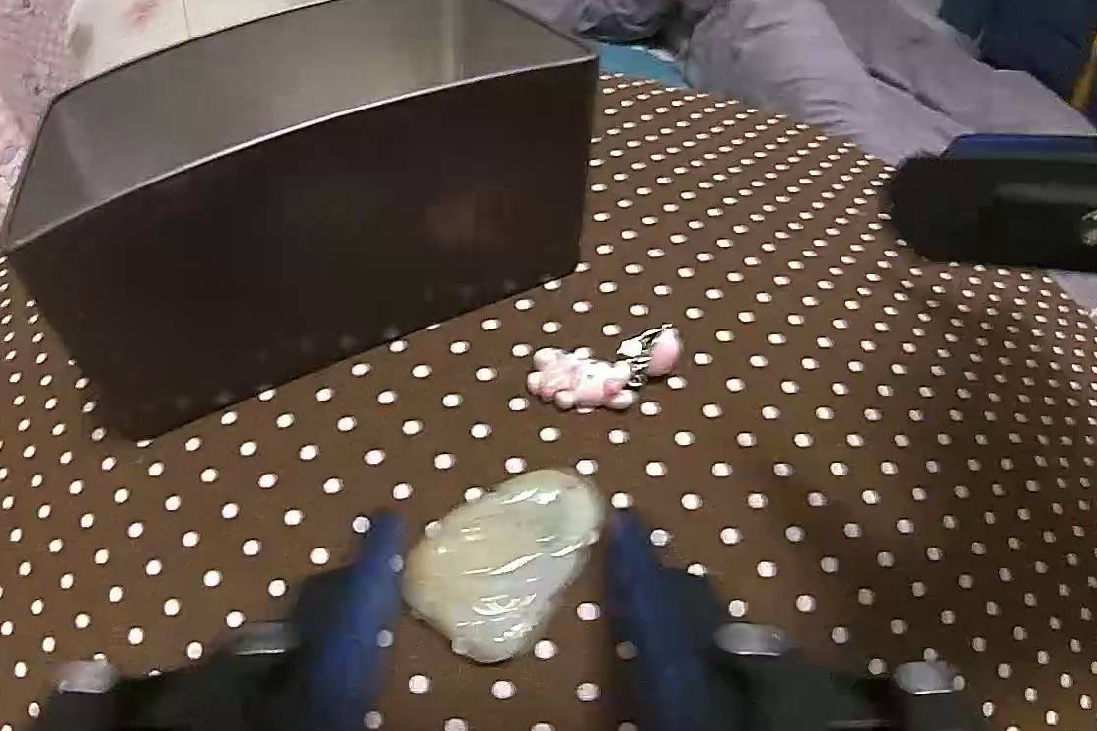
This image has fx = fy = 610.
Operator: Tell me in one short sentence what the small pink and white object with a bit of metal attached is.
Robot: It looks like a small charm or keychain.
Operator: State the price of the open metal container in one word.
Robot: Unknown
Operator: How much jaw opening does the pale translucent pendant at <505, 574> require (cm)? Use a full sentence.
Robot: A gripper closing on the pale translucent pendant at <505, 574> needs an opening of about 2.8 cm.
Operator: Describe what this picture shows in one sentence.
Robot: A gripper with blue-tipped fingers reaches toward a pale, shiny, stone-like object on a brown polka-dot cloth, with a small pink and white trinket and an open metal container nearby.
